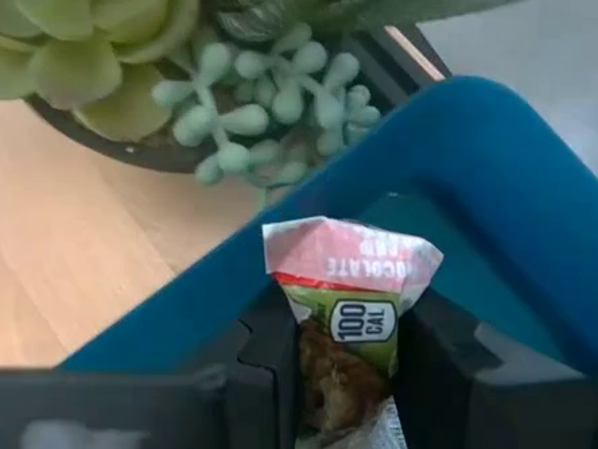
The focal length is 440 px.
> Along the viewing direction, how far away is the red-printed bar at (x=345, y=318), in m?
approximately 0.077 m
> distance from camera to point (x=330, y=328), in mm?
approximately 78 mm
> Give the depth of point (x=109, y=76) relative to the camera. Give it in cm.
approximately 10.6 cm
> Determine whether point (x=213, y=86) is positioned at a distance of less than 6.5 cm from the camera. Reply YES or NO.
NO
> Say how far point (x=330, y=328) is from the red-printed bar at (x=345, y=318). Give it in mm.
approximately 3 mm
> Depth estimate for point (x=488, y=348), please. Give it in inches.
approximately 2.6 in
